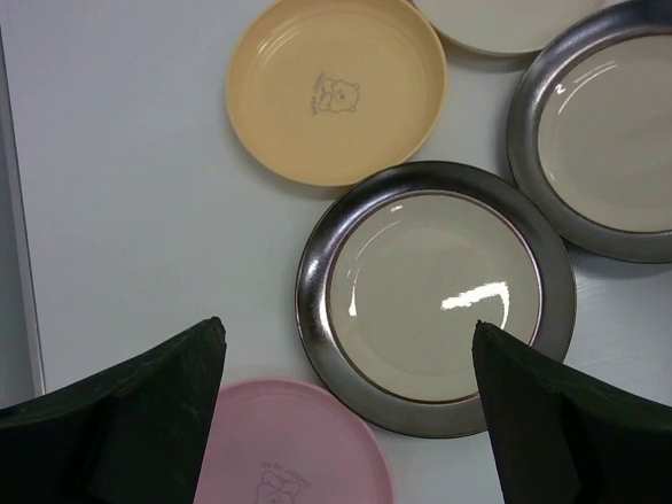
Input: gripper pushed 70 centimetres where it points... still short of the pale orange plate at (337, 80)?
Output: nope
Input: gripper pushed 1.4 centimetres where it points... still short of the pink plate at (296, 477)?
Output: yep
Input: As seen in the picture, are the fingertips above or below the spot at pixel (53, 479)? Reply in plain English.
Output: In the picture, the fingertips are above the spot at pixel (53, 479).
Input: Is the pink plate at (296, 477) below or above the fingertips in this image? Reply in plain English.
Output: In the image, the pink plate at (296, 477) is below the fingertips.
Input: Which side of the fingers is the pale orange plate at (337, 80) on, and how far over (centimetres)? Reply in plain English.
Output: The left/right gap between the gripper fingers and the pale orange plate at (337, 80) measures 2.2 centimetres to the left.
